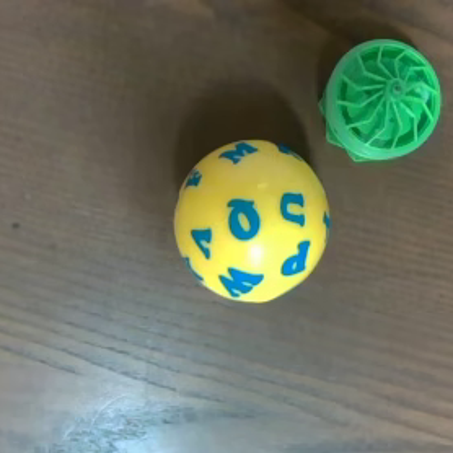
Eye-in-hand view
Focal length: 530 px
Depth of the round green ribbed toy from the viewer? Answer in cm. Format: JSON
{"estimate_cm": 22.7}
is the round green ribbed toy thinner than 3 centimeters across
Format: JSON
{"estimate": false}
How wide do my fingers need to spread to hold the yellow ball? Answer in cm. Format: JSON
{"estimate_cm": 6.1}
